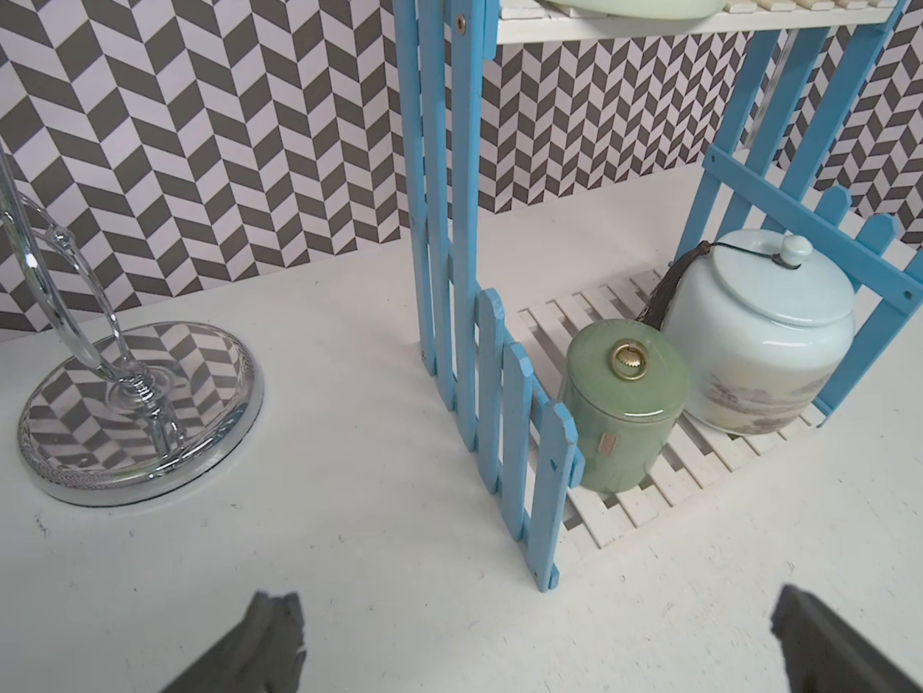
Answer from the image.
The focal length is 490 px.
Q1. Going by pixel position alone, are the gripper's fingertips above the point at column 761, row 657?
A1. Yes.

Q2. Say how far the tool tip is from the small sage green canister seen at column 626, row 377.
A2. 23.0 cm.

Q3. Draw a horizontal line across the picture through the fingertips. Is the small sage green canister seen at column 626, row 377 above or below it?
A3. Above.

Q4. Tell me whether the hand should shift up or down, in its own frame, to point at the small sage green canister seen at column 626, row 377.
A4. Down.

